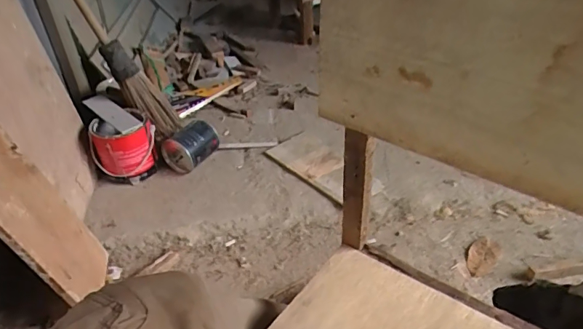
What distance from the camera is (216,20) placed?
2592 millimetres

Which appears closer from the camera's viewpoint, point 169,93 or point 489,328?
point 489,328

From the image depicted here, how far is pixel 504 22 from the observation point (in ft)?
1.099

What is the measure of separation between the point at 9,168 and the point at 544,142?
801mm

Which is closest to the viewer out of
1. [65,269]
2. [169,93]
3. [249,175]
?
[65,269]

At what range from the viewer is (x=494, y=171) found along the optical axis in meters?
0.401

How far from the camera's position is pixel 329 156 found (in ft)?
3.989

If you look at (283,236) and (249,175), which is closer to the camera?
(283,236)

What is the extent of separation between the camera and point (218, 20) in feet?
8.514

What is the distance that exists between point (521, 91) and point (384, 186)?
0.794m

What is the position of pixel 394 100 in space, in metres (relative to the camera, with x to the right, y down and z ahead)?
(0.102, -0.064, 0.430)

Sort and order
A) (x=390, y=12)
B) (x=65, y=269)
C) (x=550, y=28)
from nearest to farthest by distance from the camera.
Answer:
(x=550, y=28) → (x=390, y=12) → (x=65, y=269)

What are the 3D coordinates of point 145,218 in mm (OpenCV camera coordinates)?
(-362, 134, 1079)

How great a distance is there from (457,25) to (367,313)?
13.14 inches

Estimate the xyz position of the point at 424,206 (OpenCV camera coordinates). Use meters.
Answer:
(0.337, 0.106, 1.104)

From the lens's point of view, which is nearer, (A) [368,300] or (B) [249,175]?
(A) [368,300]

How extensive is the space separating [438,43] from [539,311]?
0.573 meters

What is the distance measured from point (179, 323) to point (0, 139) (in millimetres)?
583

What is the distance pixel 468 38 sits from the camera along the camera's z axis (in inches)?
14.14

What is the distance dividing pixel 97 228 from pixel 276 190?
1.454ft

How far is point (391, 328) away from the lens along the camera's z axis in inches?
19.63

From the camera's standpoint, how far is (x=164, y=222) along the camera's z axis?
42.16 inches

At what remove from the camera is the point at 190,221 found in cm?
106.8
